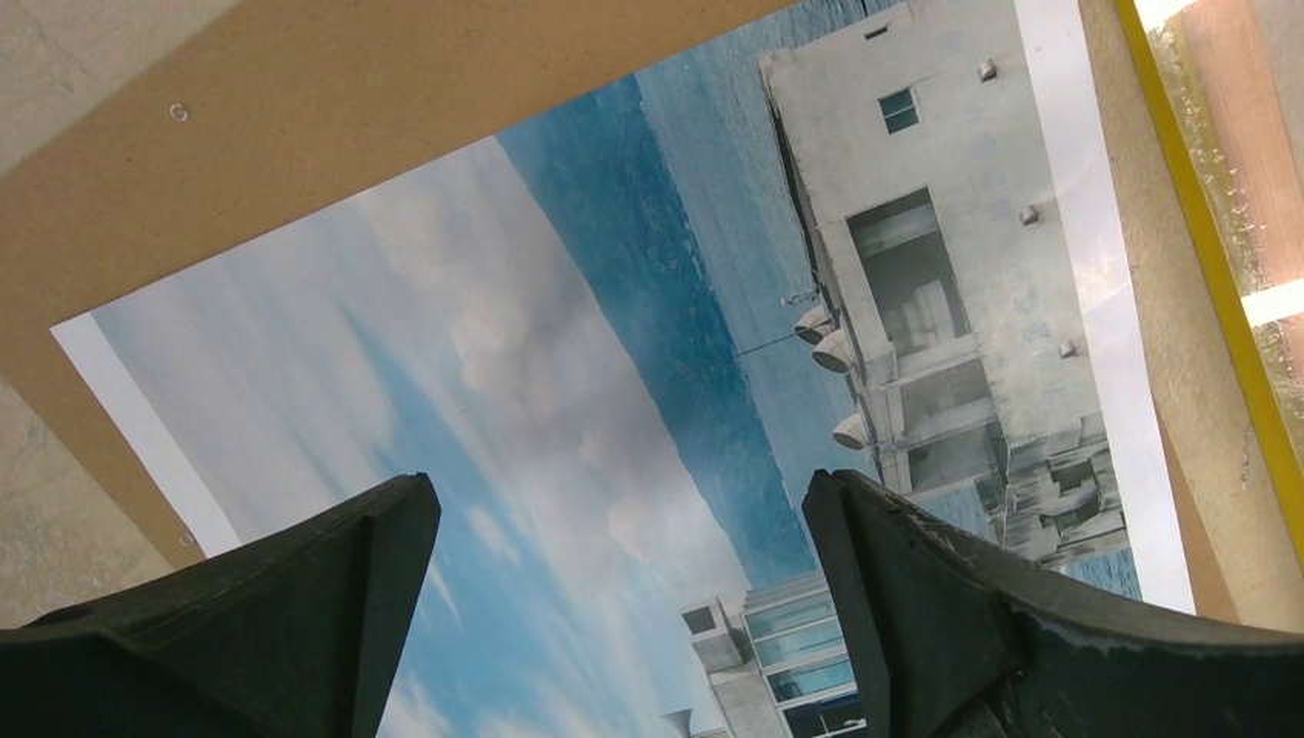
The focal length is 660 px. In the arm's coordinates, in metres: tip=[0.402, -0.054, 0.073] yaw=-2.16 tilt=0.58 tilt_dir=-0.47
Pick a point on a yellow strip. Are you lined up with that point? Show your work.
Yellow strip: at (1264, 411)
Spot straight below the gripper: (648, 414)
Error right in the image ≈ 0.182 m
Error up in the image ≈ 0.004 m
Image right, in the arm's axes = (cos(yaw), sin(yaw)) = (cos(-2.16), sin(-2.16)) = (-0.556, -0.831)
Image up, in the arm's axes = (-sin(yaw), cos(yaw)) = (0.831, -0.556)
Move = error right × image right + error up × image up = 0.182 × (-0.556, -0.831) + 0.004 × (0.831, -0.556) = (-0.098, -0.153) m
Goal = tip + move = (0.402, -0.054) + (-0.098, -0.153) = (0.304, -0.207) m
Length of the move = √((-0.098)² + (-0.153)²) = 0.182 m
Lined up (within 0.02 m)? 0.182 ≥ 0.02, so no
